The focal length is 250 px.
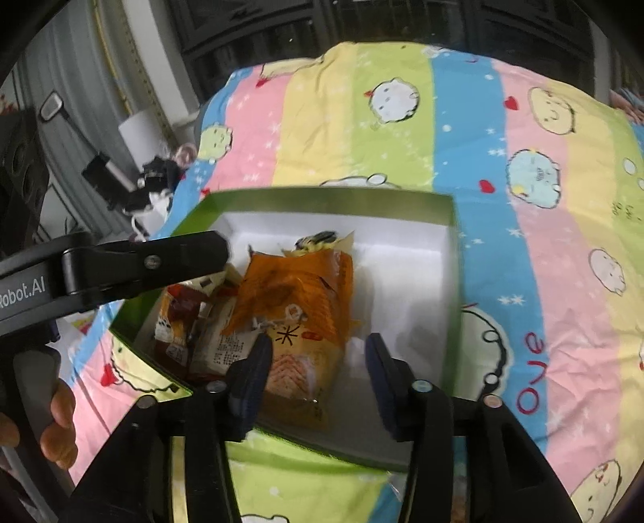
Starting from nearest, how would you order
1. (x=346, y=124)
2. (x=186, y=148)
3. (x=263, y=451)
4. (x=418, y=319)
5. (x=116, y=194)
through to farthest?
(x=263, y=451), (x=418, y=319), (x=346, y=124), (x=186, y=148), (x=116, y=194)

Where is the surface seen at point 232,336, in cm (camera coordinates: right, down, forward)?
(-6.6, 4.6, 17.5)

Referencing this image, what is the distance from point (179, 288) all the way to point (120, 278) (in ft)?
0.50

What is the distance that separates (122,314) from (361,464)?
0.23 m

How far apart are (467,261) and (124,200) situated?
1.34m

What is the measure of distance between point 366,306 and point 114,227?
205.9 centimetres

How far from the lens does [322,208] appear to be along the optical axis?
24.1 cm

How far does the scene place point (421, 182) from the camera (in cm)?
31.4

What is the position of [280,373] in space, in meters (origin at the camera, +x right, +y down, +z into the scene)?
(-0.027, 0.067, 0.159)

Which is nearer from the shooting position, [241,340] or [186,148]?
[241,340]

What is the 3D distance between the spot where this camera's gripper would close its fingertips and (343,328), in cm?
5.5

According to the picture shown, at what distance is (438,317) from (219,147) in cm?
44.9

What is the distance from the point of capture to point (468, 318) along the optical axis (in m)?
0.18

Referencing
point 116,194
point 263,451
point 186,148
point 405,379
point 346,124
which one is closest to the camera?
point 405,379

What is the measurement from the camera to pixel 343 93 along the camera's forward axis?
305 millimetres

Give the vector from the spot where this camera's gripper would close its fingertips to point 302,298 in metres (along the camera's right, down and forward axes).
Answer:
(-0.013, -0.020, 0.045)

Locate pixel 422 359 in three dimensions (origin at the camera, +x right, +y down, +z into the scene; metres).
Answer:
(0.078, 0.064, 0.172)

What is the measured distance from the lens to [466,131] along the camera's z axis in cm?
27.0

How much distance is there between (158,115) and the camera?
31.89 inches

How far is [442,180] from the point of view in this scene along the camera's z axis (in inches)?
11.94

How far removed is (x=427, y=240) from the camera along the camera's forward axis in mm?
224

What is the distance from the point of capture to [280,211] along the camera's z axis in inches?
10.29

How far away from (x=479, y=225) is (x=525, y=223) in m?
0.07

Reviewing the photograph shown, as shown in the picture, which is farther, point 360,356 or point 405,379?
point 360,356

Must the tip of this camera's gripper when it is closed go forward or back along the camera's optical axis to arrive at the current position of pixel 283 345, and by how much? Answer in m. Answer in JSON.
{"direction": "forward", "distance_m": 0.043}

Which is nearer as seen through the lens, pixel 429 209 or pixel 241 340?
pixel 241 340

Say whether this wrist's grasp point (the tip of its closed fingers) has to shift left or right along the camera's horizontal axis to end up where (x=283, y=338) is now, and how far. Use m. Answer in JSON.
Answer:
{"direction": "left", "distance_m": 0.028}
